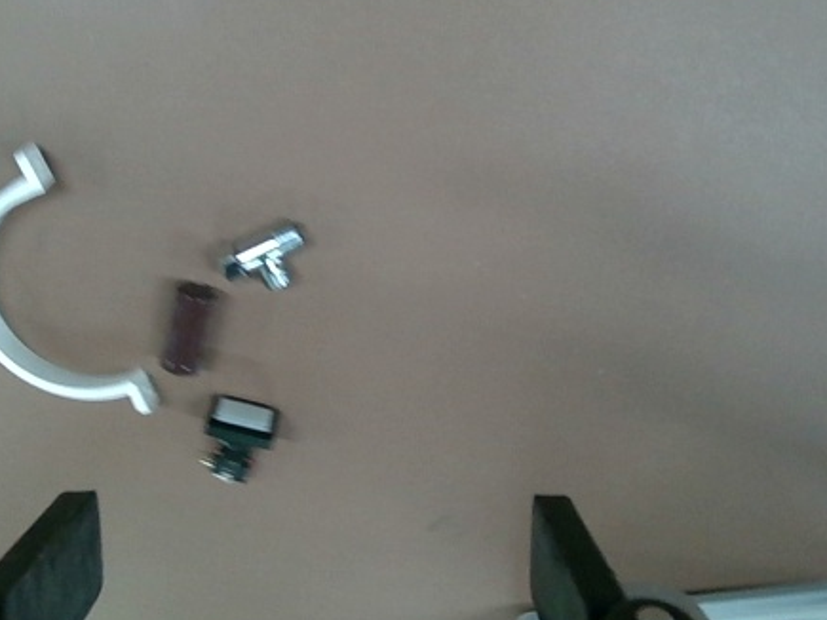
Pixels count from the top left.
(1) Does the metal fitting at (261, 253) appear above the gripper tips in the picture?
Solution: yes
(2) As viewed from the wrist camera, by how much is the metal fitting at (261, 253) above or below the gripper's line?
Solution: up: 1.4 inches
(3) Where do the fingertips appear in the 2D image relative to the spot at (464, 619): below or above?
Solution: above
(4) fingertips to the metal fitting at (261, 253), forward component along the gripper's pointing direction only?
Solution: roughly 13.3 inches
